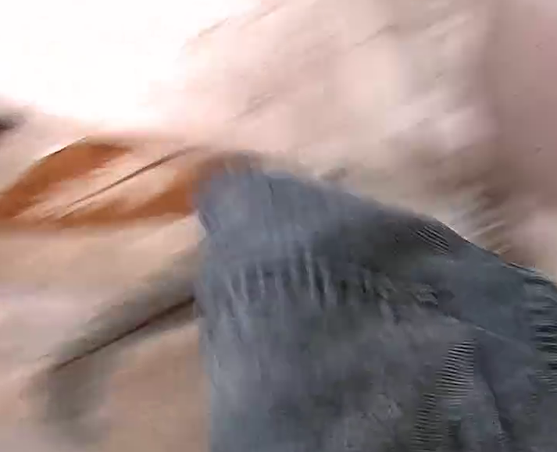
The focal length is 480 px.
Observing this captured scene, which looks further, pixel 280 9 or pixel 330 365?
pixel 280 9

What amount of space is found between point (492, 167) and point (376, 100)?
20.4 cm

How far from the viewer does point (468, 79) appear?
42.3 centimetres

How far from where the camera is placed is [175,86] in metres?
0.309

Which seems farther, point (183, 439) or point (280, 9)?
point (280, 9)

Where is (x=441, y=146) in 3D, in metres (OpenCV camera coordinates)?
(0.118, -0.063, 0.342)

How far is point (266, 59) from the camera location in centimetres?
31.4

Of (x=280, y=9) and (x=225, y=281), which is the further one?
(x=280, y=9)

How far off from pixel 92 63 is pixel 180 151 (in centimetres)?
9.0

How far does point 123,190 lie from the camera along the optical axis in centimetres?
28.6

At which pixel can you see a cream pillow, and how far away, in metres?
(324, 1), 0.310 metres

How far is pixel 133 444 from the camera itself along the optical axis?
0.161 m

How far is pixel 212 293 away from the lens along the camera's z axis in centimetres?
14.7

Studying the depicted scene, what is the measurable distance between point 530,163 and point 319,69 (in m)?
0.280

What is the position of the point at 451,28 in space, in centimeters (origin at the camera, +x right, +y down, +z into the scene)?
(14.9, -18.8, 39.7)

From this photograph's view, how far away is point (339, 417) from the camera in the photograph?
118 millimetres

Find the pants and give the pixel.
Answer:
[362, 399]

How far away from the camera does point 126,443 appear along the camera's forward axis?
16.0cm

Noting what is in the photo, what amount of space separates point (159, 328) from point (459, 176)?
0.265m
